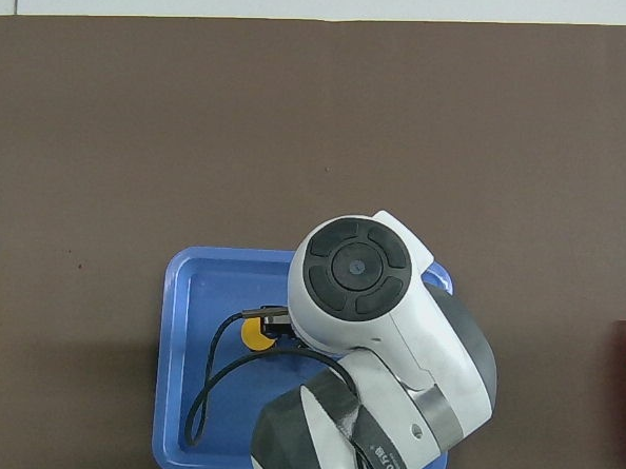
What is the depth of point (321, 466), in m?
0.463
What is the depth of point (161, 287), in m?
0.852
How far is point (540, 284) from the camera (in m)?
0.863
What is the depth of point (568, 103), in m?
0.888
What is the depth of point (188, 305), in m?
0.854
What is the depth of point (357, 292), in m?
0.445
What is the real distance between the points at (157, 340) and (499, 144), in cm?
47.5
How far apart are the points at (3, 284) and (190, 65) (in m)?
0.347
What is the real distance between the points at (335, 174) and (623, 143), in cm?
35.3
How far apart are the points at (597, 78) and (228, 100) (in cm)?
45.5
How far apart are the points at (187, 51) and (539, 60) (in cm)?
43.5
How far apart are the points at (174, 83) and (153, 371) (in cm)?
35.5
